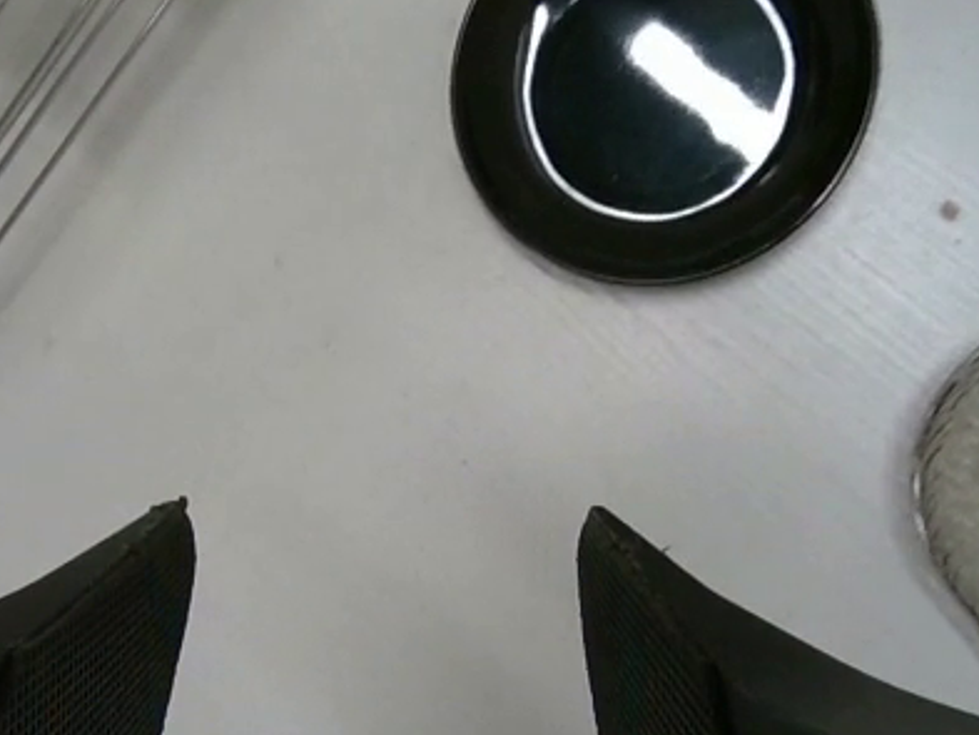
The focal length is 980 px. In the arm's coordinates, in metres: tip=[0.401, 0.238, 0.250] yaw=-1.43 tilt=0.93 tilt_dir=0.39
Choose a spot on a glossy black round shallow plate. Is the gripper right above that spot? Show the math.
Glossy black round shallow plate: at (663, 80)
Where the gripper would land: (600, 464)
Error right in the picture: about 0.023 m
Error up in the picture: about 0.143 m
Picture right, in the arm's axes = (cos(yaw), sin(yaw)) = (cos(-1.43), sin(-1.43)) = (0.140, -0.990)
Picture up, in the arm's axes = (-sin(yaw), cos(yaw)) = (0.990, 0.140)
Move = error right * picture right + error up * picture up = 0.023 * (0.140, -0.990) + 0.143 * (0.990, 0.140) = (0.145, -0.003) m
Goal = tip + move = (0.401, 0.238) + (0.145, -0.003) = (0.546, 0.235) m
Length of the move = sqrt(0.145^2 + (-0.003)^2) = 0.145 m
Lined up (within 0.02 m)? 0.145 >= 0.02, so no
